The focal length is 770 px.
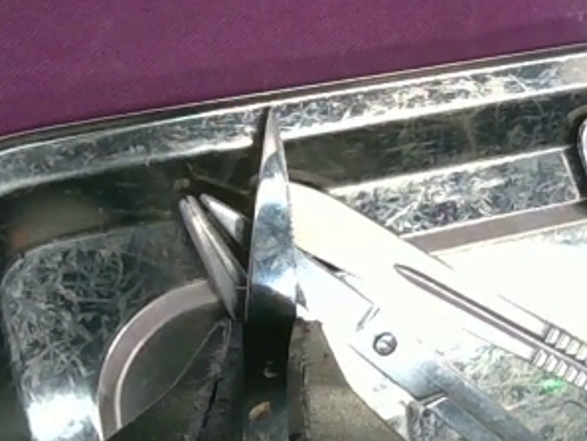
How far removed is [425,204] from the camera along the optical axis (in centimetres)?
15.6

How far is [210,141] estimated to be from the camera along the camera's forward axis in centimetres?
14.1

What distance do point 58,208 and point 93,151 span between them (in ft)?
0.042

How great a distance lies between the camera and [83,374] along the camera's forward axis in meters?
0.148

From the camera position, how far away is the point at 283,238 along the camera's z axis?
0.142m

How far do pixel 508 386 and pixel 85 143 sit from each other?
0.103m

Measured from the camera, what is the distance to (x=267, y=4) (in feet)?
0.463

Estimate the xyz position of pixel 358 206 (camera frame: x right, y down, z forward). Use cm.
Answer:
(1.3, -0.3, 15.2)

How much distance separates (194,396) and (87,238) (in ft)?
0.166

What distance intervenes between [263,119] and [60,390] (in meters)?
0.064

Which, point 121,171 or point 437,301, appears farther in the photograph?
point 437,301

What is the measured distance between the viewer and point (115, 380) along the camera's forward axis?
149 mm

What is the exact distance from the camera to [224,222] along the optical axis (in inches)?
5.72

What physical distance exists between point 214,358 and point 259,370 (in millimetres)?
27

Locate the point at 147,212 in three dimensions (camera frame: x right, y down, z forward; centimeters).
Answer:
(-2.7, -0.2, 14.4)

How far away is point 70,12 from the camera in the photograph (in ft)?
0.438

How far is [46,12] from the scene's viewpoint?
0.133 meters

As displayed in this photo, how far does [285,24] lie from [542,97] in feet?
0.180

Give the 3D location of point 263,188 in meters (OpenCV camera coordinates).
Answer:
(-0.005, -0.006, 0.141)

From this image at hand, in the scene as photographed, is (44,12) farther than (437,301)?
No
